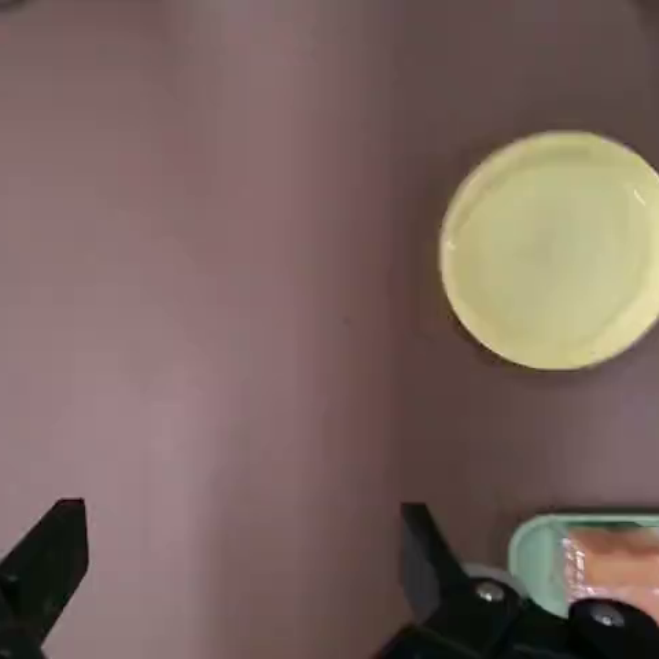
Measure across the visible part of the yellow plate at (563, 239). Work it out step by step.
Real size ≈ 18.8 cm
Edges: (560, 132), (560, 368)
Apparent size = 368 − 132 = 236 px
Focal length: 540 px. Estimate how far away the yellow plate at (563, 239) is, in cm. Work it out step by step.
Depth = focal length × real size ÷ apparent size = 540 × 18.8 ÷ 236 = 43.0 cm
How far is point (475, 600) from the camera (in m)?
0.09
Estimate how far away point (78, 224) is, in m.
0.47
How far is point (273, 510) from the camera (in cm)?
47.7
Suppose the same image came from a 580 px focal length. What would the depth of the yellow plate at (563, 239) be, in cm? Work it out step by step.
Depth = focal length × real size ÷ apparent size = 580 × 18.8 ÷ 236 = 46.2 cm
